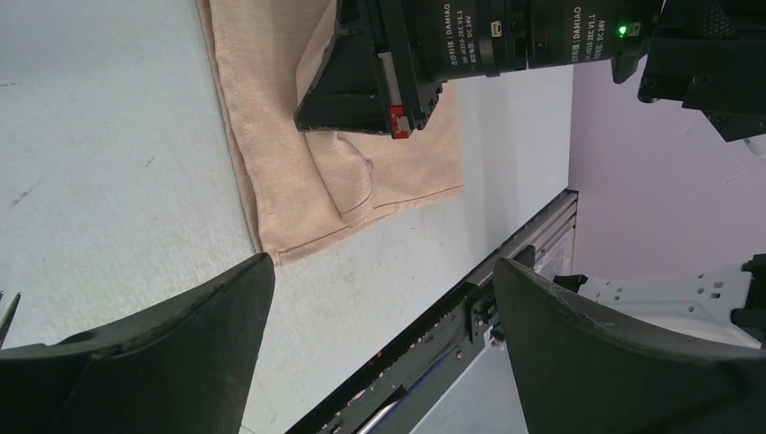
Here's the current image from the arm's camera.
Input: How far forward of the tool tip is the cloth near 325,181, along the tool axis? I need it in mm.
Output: 144 mm
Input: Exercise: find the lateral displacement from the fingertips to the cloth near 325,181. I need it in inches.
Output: left by 1.8 in
